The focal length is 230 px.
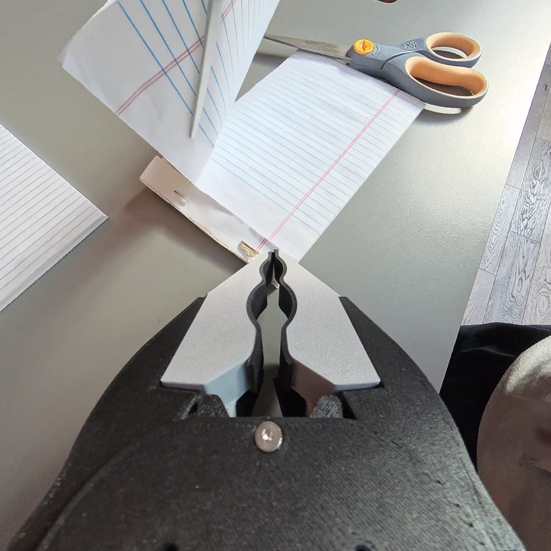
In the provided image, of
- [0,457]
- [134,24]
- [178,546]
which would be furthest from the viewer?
[0,457]

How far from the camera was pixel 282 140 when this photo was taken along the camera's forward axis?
0.187 meters

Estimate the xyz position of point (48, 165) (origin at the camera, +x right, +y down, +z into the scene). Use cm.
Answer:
(-18.2, -8.8, 18.5)

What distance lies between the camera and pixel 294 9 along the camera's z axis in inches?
9.52

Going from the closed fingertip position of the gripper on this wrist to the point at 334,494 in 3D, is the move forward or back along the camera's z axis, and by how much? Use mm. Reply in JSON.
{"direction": "back", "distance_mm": 110}

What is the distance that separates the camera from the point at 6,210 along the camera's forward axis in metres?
0.170

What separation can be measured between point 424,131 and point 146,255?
239 millimetres

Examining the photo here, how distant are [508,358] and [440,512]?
386 mm

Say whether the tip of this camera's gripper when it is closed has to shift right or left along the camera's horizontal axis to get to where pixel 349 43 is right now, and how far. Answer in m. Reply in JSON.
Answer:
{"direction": "right", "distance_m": 0.072}

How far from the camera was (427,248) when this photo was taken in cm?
15.9

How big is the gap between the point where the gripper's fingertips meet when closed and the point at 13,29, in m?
0.369

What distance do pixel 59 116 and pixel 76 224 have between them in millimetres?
115

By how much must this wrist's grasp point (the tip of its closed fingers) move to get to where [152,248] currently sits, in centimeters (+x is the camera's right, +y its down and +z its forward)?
(-8.6, -0.5, 1.0)

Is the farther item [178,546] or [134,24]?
[134,24]

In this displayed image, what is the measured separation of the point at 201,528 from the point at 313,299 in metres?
0.071

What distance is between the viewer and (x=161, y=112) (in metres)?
0.108

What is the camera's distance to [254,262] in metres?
0.120

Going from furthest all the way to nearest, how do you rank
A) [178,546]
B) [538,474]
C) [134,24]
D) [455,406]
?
[455,406] → [538,474] → [134,24] → [178,546]

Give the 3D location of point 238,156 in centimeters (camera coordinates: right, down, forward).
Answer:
(-2.9, -9.4, 18.2)

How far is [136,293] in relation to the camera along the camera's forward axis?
153mm

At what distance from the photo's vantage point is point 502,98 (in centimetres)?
20.0

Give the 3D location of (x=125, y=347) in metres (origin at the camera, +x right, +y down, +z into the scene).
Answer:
(-0.093, 0.044, 0.142)

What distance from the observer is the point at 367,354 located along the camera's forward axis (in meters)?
0.072

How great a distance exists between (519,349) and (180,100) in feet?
1.518

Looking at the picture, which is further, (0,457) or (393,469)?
(0,457)

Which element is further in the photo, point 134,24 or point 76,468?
point 134,24

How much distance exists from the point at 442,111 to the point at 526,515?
1.138ft
